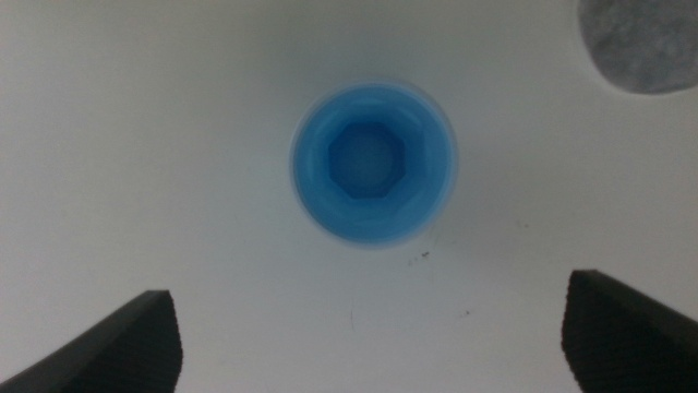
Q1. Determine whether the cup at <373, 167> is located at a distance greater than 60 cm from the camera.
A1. No.

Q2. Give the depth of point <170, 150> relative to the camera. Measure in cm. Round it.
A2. 28 cm.

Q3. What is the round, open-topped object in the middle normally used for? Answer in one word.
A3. Drinking

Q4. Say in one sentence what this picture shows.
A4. A blue cup seen from above stands on a pale surface, with two dark gripper fingers at the bottom corners.

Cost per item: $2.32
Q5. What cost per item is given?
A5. $2.32 per item

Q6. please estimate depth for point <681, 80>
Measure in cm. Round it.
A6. 27 cm.

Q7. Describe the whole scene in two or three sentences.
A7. The camera looks down at a pale, slightly marked surface with a round blue cup near the middle. Part of a fuzzy grey object shows at the top right. Two dark gripper tips reach in from the bottom left and bottom right corners.

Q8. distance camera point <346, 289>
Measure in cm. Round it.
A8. 28 cm.

